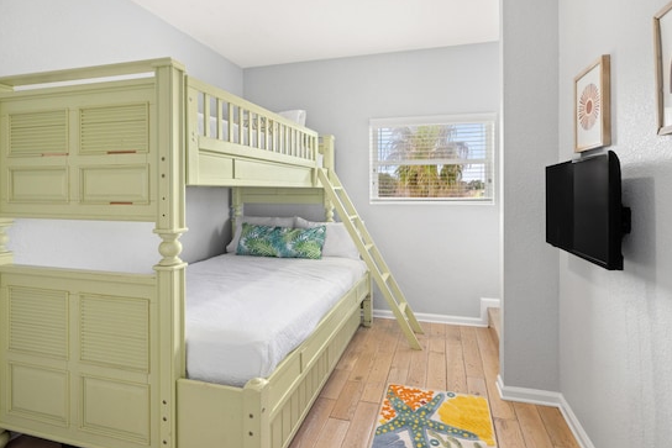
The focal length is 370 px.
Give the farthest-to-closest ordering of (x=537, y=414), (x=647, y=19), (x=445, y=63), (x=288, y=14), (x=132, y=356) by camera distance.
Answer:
(x=445, y=63) → (x=288, y=14) → (x=537, y=414) → (x=132, y=356) → (x=647, y=19)

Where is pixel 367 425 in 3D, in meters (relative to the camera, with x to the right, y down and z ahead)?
(0.17, 1.05, 1.98)

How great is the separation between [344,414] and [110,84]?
1974 mm

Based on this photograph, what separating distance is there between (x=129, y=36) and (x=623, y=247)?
313 cm

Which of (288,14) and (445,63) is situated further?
(445,63)

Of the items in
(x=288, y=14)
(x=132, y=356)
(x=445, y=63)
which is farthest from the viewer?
(x=445, y=63)

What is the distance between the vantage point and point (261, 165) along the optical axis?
2311mm

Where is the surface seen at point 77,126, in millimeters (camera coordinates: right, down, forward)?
(-1113, -424, 1617)

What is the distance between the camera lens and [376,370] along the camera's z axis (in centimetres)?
257

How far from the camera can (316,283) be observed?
2446mm

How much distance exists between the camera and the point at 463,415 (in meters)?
2.05

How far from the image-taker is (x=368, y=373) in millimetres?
2536

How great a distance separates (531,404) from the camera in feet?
7.09

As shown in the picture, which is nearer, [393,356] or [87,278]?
[87,278]

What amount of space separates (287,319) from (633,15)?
6.15 ft

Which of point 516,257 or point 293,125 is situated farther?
point 293,125

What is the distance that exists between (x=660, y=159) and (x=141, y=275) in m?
1.94

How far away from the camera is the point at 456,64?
332cm

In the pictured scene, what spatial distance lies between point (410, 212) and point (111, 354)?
8.57 feet

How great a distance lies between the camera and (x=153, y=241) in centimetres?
279

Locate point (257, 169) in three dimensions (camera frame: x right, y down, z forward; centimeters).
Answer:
(-48, -34, 226)

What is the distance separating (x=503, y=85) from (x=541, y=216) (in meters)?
0.82

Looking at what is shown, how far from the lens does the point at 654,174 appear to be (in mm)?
1191
